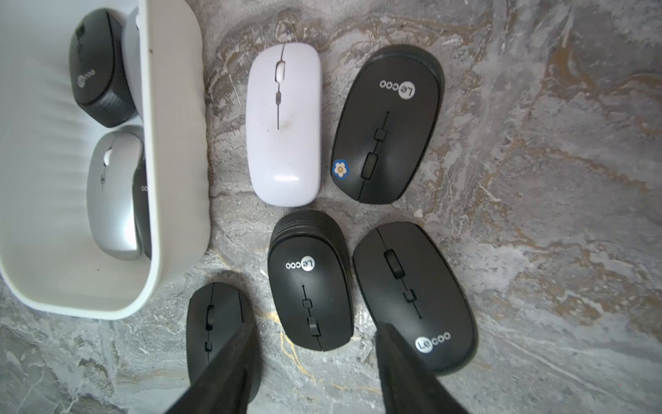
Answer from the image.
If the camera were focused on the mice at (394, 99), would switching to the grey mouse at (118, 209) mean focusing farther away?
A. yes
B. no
A.

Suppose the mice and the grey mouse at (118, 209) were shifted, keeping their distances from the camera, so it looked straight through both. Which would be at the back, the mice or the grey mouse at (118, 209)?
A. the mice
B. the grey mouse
B.

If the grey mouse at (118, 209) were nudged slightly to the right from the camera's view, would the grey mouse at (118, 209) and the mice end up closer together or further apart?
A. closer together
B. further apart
A.

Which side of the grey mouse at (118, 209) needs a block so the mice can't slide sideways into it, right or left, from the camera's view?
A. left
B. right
B.

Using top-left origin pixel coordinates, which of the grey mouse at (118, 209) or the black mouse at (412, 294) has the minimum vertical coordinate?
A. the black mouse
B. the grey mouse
B.

